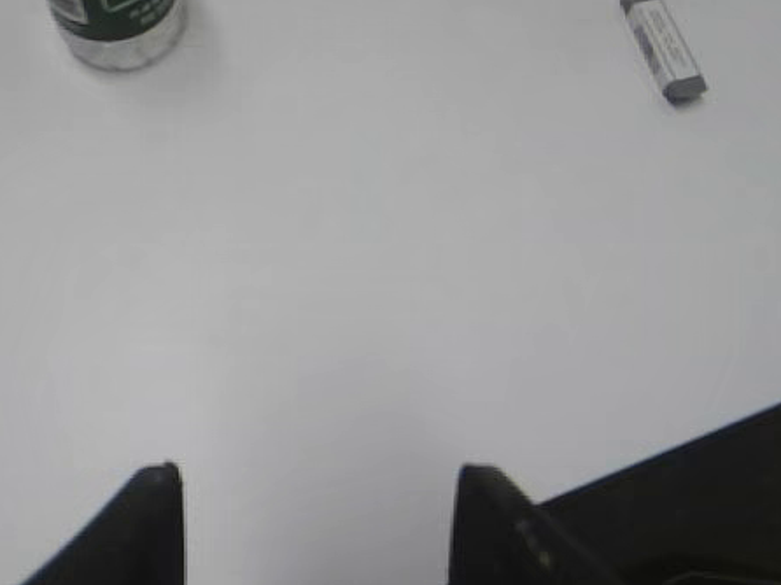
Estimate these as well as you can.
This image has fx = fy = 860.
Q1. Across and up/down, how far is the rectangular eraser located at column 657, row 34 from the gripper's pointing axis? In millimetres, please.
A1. 161 mm right, 45 mm up.

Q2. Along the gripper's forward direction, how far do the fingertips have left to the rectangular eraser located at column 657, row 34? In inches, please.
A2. Roughly 12.5 in.

